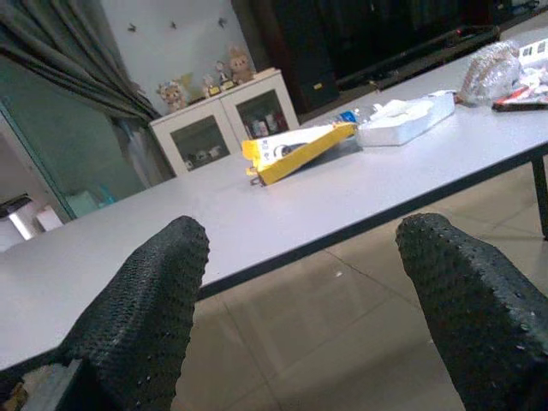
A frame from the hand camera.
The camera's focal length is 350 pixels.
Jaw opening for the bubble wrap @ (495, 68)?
7.3cm
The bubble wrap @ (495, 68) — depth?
55.0cm
